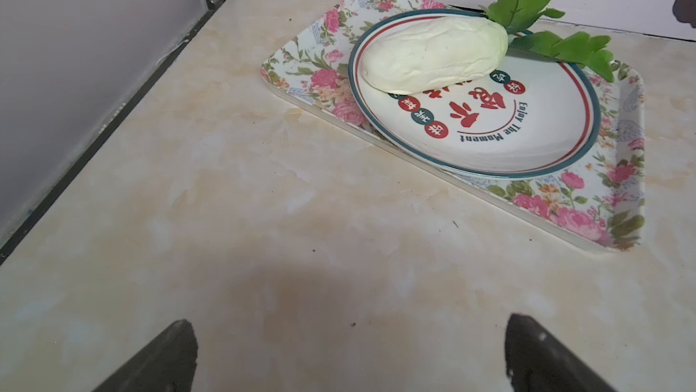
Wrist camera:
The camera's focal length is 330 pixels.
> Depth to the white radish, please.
24.4 cm
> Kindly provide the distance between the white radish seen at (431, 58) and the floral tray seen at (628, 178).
15.9 cm
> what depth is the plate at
25.1 cm
